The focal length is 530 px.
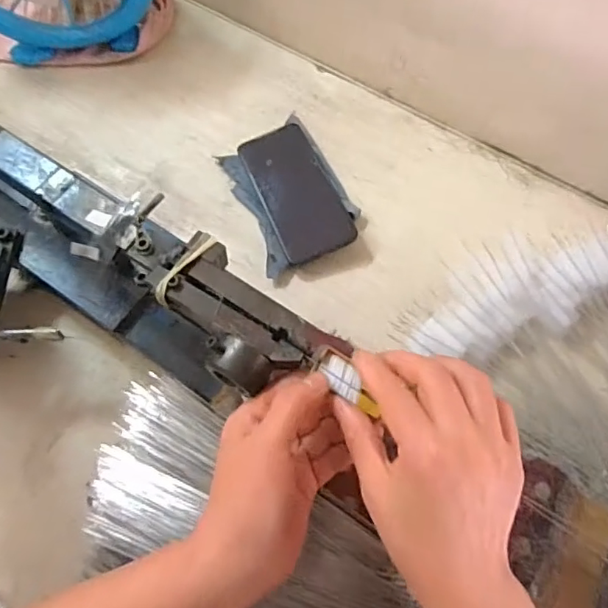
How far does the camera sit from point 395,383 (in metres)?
0.327

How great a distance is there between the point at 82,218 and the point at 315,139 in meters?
0.319

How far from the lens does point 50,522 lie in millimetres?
473

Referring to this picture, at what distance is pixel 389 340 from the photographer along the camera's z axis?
20.23 inches

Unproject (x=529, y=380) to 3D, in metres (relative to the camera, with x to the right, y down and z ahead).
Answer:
(0.207, 0.064, 0.519)

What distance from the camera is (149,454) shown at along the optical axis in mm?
484

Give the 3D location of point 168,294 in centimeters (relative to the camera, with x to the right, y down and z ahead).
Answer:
(-9.1, -1.0, 36.3)

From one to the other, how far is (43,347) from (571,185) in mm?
587

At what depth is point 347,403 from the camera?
13.61 inches

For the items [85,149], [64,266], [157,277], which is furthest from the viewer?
[85,149]

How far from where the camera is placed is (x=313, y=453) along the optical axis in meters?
0.369

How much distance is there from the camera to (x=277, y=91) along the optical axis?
635 mm

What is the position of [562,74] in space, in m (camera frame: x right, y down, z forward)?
(0.262, -0.233, 0.509)

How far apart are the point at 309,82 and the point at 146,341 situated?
37.8 cm

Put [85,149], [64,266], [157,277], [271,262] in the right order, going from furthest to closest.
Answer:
[85,149] → [271,262] → [64,266] → [157,277]

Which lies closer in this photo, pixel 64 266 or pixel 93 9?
pixel 64 266

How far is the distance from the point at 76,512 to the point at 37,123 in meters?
0.412

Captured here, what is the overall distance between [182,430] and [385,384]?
0.231 metres

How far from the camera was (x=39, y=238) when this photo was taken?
49.3cm

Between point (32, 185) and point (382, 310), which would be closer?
point (32, 185)

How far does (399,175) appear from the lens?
1.937 ft

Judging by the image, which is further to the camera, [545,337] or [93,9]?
[93,9]

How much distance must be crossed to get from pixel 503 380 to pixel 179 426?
0.962 feet
